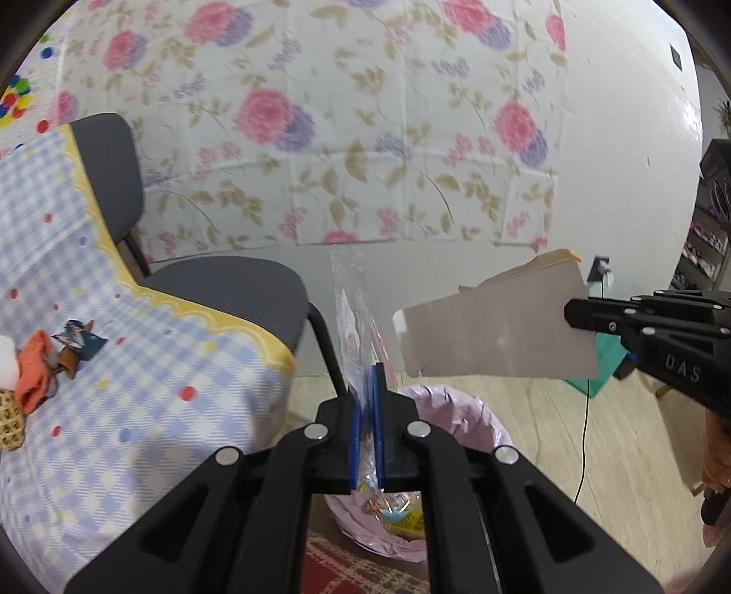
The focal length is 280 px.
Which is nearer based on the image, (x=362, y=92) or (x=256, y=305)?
(x=256, y=305)

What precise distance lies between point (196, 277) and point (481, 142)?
22.27 inches

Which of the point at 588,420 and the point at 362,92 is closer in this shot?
the point at 362,92

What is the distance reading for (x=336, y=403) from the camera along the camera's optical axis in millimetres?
92

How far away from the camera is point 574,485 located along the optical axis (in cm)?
45.8

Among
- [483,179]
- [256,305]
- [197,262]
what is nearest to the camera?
[256,305]

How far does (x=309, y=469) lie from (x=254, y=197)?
546 mm

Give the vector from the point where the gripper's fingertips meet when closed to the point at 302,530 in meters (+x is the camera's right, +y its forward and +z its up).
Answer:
(-0.012, -0.088, -0.010)

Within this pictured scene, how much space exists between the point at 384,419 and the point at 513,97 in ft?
2.080

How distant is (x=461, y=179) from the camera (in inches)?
19.96

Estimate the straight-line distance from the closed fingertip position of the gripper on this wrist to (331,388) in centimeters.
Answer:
67.9

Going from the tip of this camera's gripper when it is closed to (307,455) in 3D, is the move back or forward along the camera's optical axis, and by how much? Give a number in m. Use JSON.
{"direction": "back", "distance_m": 0.066}

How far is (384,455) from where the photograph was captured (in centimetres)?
6.9

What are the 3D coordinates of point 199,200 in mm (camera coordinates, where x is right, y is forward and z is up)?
(-344, 483, 226)

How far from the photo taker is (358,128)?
0.438 metres

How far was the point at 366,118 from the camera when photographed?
0.428 meters

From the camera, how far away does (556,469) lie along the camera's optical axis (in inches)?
20.02

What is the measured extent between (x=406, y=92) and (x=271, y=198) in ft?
1.092

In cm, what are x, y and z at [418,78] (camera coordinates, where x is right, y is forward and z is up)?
(9.7, 38.2, 42.2)

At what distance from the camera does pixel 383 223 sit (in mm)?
555

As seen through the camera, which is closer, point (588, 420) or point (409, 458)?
point (409, 458)

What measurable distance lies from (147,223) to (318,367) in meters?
0.600

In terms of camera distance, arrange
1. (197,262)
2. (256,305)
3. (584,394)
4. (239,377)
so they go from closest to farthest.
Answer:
(239,377)
(256,305)
(197,262)
(584,394)

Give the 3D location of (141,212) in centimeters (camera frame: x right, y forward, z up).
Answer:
(-41.3, 37.6, 17.8)

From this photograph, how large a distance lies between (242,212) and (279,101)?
0.235 meters

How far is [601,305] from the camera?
0.120 meters

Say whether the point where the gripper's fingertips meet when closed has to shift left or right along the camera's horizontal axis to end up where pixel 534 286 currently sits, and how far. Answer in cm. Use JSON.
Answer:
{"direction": "right", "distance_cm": 11.4}
